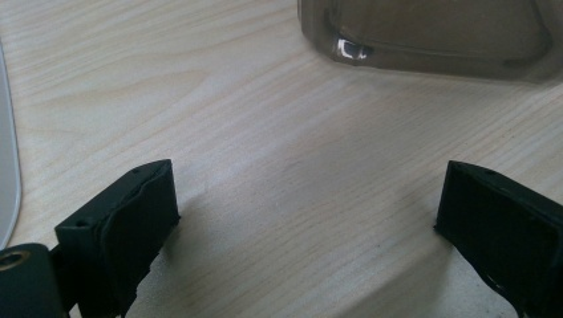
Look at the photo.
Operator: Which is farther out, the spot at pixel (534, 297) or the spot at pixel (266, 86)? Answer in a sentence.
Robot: That's the spot at pixel (266, 86).
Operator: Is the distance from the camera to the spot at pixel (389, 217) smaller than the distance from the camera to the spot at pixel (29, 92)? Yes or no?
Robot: yes
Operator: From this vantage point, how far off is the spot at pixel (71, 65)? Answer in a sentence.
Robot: It's roughly 13.4 centimetres from the lens.
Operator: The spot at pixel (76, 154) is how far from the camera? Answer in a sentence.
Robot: The depth is 11.5 centimetres.
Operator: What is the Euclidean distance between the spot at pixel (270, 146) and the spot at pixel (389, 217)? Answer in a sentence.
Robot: My estimate is 5.2 centimetres.
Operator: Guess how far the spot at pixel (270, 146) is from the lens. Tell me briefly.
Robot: Around 11.6 centimetres.
